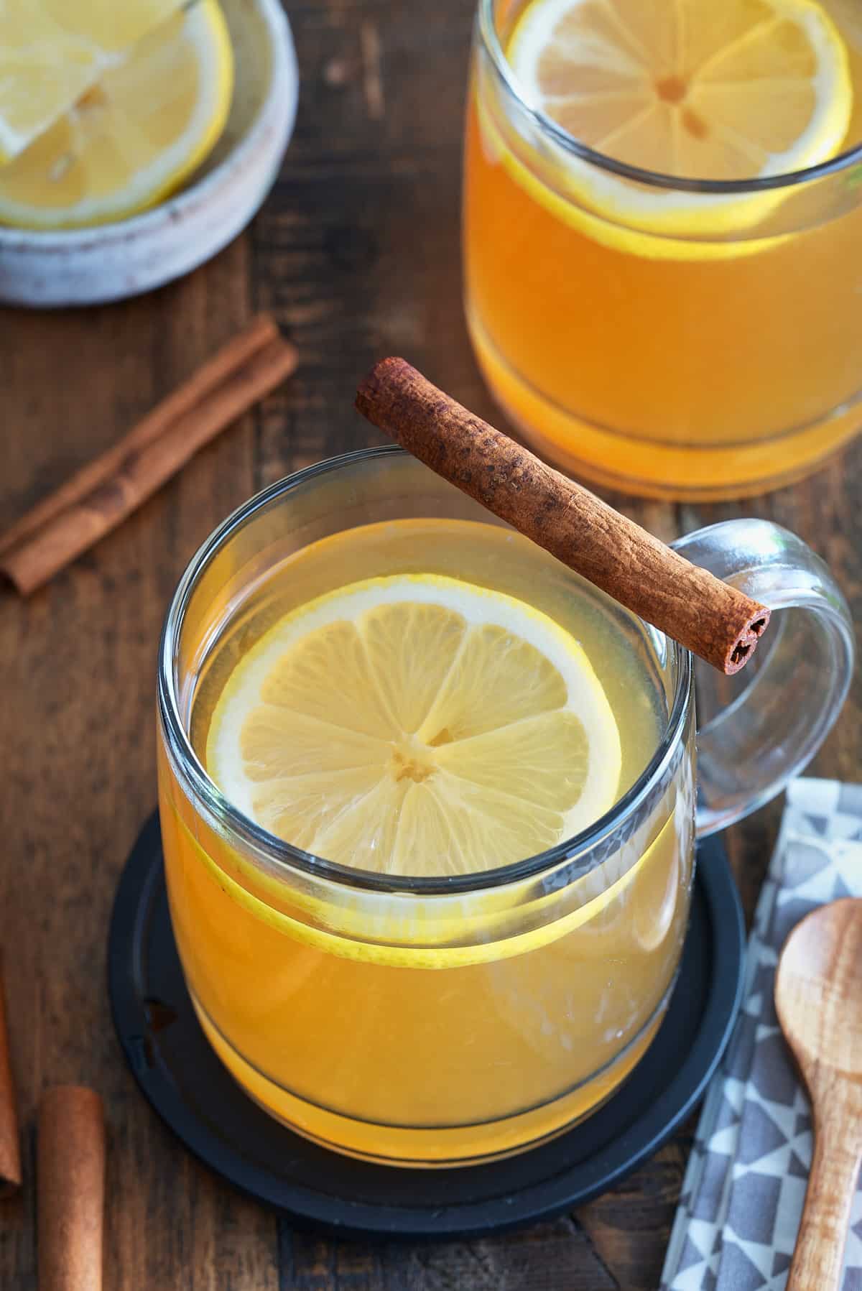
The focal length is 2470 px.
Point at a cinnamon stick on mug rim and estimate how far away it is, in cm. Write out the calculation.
Pixel: (565, 516)
Endpoints: (364, 381), (751, 648)
Apparent span = √((751 − 364)² + (648 − 381)²) = 470 px
Physical span ≈ 7.1 cm
Depth = focal length × physical span / apparent span = 2470 × 7.1 / 470 = 37.3 cm
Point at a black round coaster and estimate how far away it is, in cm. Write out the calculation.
Pixel: (393, 1187)
Endpoints: (134, 1073), (702, 1088)
Apparent span = √((702 − 134)² + (1088 − 1073)²) = 568 px
Physical span ≈ 9.5 cm
Depth = focal length × physical span / apparent span = 2470 × 9.5 / 568 = 41.3 cm
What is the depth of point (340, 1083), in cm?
38.0
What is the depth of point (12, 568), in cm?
48.0
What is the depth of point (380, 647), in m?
0.389
